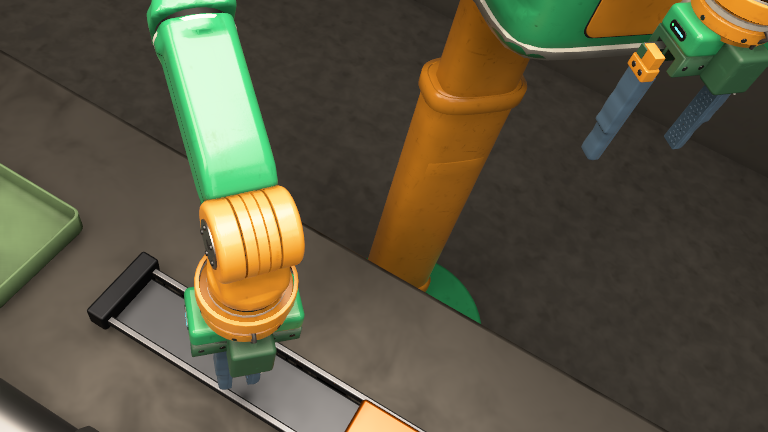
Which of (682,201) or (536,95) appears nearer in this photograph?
(682,201)

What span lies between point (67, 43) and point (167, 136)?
0.466 metres

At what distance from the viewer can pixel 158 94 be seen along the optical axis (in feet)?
6.276

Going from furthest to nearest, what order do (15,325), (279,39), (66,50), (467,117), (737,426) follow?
(279,39)
(66,50)
(737,426)
(467,117)
(15,325)

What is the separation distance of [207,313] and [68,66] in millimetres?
1757

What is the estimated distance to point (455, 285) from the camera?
1495mm

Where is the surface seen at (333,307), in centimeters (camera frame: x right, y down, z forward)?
(-5.3, 9.6, 69.0)

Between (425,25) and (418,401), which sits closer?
(418,401)

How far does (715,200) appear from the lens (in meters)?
2.082

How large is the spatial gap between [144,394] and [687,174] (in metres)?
1.962

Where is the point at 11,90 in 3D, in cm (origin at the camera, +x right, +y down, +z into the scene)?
(-43.8, -14.8, 77.2)

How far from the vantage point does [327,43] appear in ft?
7.101

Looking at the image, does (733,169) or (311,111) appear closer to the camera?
(311,111)

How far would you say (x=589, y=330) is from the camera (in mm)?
1728

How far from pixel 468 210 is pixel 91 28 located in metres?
1.276

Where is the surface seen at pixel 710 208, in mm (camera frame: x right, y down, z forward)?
(1025, -24, 2058)

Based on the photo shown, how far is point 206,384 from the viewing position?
0.606m

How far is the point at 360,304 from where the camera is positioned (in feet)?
2.288

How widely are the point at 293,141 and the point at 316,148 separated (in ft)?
0.229

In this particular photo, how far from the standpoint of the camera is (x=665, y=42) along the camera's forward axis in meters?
0.488

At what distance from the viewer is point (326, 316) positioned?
26.87 inches

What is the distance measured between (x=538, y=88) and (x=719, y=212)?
2.286 feet

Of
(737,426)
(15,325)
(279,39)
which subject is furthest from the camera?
(279,39)
